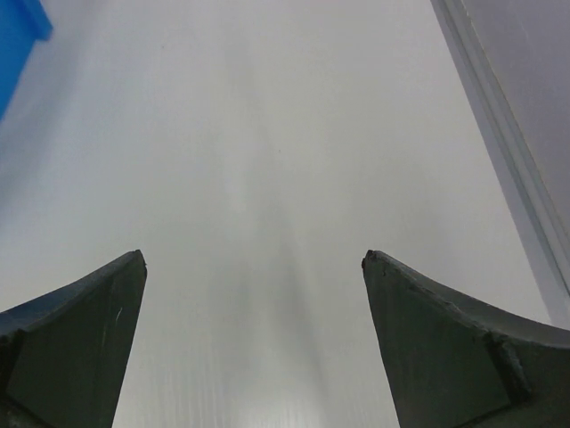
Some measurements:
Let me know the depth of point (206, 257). 27.9 centimetres.
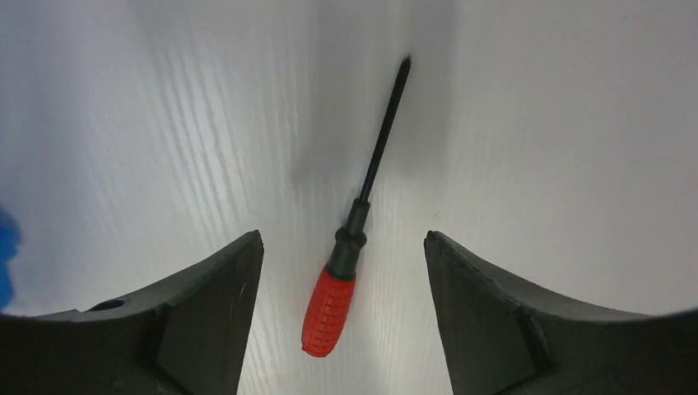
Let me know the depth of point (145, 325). 6.4 centimetres.
